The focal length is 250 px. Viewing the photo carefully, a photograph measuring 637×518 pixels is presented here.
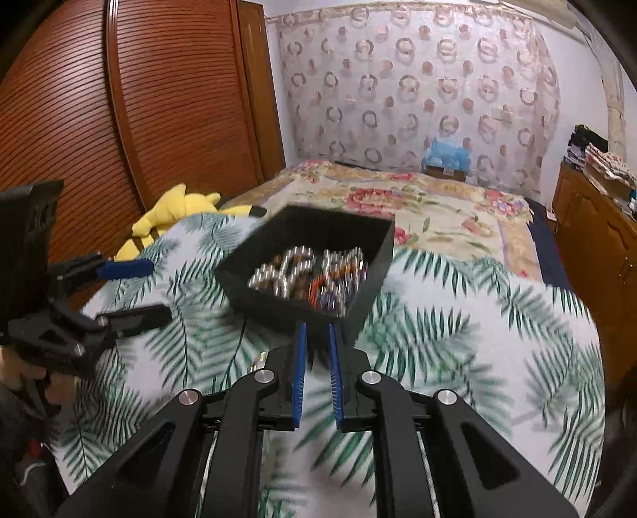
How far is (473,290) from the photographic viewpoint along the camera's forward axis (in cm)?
21.9

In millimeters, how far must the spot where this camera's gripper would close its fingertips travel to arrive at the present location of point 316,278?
109

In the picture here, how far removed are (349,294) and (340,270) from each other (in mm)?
27

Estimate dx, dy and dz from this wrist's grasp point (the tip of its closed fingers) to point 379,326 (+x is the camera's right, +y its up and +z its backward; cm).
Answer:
(5.4, -1.4, -7.8)

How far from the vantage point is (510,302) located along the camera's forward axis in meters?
0.197

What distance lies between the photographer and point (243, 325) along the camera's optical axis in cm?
22.6

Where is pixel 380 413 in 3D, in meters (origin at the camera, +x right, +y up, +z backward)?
(0.019, -0.044, -0.064)

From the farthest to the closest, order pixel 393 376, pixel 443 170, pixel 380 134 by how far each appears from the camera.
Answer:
pixel 380 134, pixel 443 170, pixel 393 376

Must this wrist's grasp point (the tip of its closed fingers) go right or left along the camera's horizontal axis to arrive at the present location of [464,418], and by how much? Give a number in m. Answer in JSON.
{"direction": "right", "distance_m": 0.044}

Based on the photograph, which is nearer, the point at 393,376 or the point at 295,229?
the point at 393,376

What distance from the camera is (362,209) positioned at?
3.222 feet

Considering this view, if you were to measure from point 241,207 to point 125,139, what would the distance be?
0.568 m

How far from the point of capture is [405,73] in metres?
1.323

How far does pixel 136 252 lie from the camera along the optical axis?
56.6cm

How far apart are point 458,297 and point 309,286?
0.151 meters

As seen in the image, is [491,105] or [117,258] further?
[491,105]

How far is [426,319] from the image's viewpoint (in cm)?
20.4

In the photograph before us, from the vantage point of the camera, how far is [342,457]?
127 millimetres

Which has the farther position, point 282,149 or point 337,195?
point 282,149

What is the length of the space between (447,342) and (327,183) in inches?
46.20

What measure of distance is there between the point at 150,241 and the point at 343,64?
75.81 inches

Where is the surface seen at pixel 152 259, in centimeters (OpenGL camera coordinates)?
(-27.6, 1.6, -34.6)

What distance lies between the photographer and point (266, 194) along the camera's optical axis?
42.90 inches

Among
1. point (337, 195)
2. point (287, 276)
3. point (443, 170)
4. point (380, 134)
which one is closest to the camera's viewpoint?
point (287, 276)

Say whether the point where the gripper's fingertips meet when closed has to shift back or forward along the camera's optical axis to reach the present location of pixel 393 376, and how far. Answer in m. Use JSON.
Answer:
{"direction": "forward", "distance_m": 0.040}

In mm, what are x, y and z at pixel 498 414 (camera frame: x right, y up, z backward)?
(137, -110, -122)

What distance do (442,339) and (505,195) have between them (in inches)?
49.69
